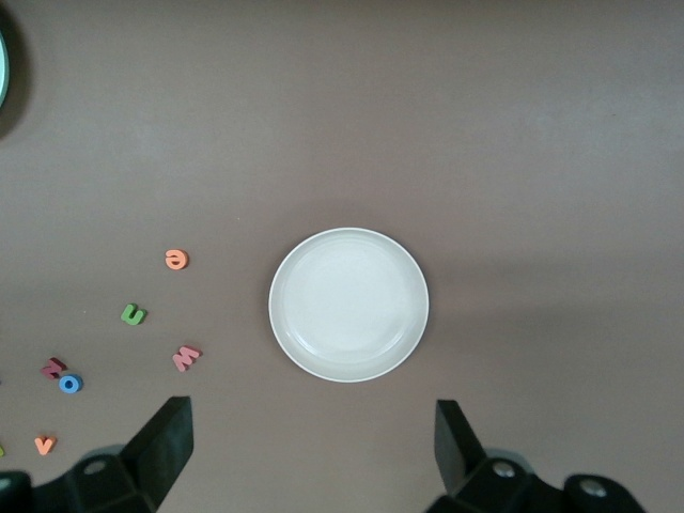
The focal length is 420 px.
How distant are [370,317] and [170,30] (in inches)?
16.67

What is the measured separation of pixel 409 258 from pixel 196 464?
1.349ft

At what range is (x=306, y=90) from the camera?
1.624ft

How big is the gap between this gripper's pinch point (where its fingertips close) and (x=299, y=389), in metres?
0.41

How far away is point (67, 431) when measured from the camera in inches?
22.12

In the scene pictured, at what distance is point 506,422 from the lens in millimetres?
563

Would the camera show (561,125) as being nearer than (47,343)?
Yes

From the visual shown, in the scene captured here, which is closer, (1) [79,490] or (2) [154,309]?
(1) [79,490]

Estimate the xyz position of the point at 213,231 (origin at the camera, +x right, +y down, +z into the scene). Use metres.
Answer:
(-0.166, -0.034, 0.520)

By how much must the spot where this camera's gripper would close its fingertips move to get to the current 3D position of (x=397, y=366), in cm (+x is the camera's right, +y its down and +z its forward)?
(7.7, 7.7, 36.2)

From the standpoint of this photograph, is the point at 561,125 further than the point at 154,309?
No

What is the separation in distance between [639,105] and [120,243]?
2.190 ft

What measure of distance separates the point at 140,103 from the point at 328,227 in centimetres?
27.2

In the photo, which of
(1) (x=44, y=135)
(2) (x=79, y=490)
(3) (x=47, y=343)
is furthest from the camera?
(3) (x=47, y=343)

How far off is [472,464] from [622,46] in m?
0.57

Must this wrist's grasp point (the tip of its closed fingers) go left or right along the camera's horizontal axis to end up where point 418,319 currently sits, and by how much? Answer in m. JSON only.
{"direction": "right", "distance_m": 0.104}

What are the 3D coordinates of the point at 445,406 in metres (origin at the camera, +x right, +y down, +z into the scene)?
(0.034, 0.050, 0.140)

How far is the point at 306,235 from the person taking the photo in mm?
522

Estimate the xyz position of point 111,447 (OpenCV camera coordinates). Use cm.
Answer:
(-32.2, 26.2, 56.6)

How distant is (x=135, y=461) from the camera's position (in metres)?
0.11

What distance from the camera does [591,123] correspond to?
19.83 inches

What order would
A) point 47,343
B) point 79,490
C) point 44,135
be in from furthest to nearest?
1. point 47,343
2. point 44,135
3. point 79,490

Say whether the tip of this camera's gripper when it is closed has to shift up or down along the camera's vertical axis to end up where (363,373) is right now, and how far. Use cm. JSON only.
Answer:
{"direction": "down", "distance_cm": 8.9}

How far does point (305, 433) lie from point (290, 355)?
0.13m

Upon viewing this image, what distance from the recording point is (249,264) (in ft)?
1.73

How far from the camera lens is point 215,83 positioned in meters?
0.49

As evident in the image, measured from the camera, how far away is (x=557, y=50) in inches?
19.32
